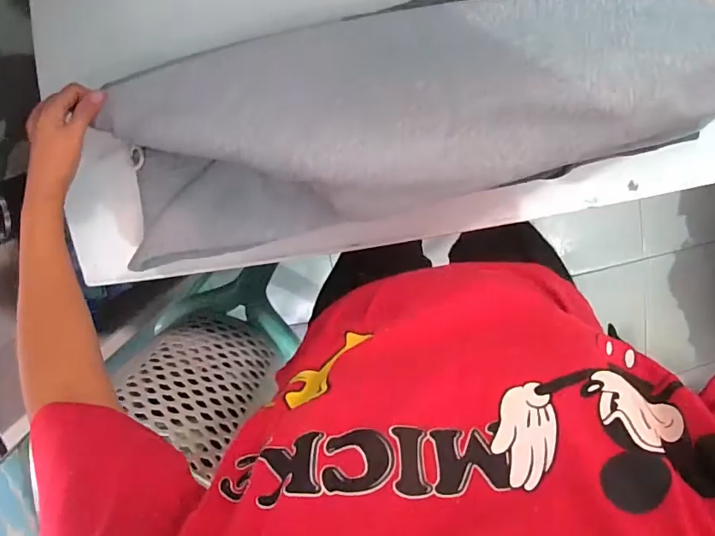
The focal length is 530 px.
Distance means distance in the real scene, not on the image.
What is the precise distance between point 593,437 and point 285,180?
1.088 feet

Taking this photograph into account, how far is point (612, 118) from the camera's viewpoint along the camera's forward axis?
421mm

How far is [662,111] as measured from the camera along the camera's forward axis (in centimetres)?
40.7

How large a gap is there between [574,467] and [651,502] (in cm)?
4.6

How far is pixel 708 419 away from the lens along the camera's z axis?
23.3 cm

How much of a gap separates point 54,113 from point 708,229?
1.401 m

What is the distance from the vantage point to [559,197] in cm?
51.0

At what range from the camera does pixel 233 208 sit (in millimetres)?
504

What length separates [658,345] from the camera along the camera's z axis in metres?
1.276

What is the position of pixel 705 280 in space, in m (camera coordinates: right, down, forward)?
(0.923, 0.068, 1.183)

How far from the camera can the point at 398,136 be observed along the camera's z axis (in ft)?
1.436

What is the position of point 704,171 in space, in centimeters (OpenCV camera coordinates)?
(38.7, -9.5, 48.6)

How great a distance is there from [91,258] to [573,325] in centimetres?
54.5

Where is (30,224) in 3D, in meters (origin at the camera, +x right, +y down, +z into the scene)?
(-0.280, -0.025, 0.384)

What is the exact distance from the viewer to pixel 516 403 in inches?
11.04

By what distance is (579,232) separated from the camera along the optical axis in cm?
121.3

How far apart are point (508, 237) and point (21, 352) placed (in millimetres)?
634

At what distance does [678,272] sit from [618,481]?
1.210m
